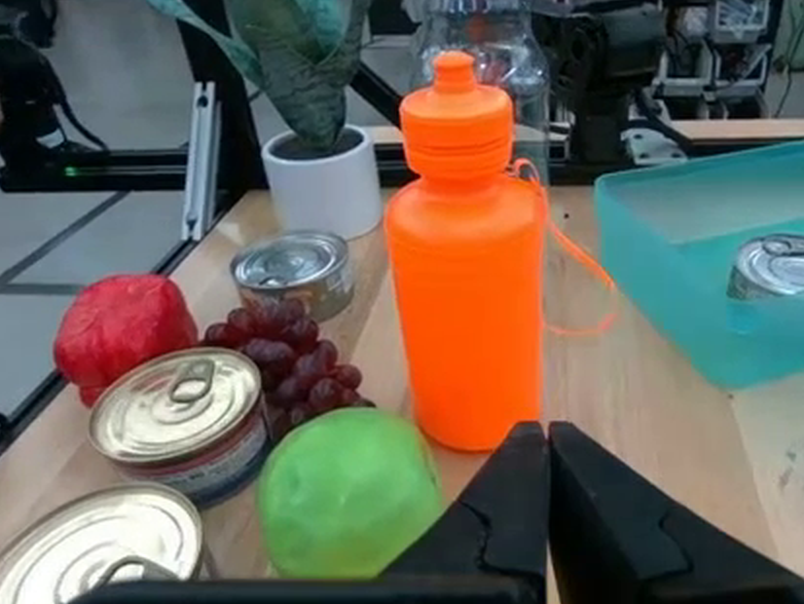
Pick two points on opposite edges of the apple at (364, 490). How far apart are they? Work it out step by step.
Real span ≈ 7.2 cm
Opposite edges: (257, 507), (438, 480)
Apparent span = √((438 - 257)² + (507 - 480)²) = 183 px
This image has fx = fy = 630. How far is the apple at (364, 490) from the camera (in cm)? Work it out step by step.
Distance from the camera = focal length × real span / apparent span = 630 × 7.2 / 183 = 24.8 cm
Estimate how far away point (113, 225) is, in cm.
248.0
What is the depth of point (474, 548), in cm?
6.3
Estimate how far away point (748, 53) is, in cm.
197.9
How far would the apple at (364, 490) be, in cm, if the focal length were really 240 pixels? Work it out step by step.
Distance from the camera = focal length × real span / apparent span = 240 × 7.2 / 183 = 9.4 cm
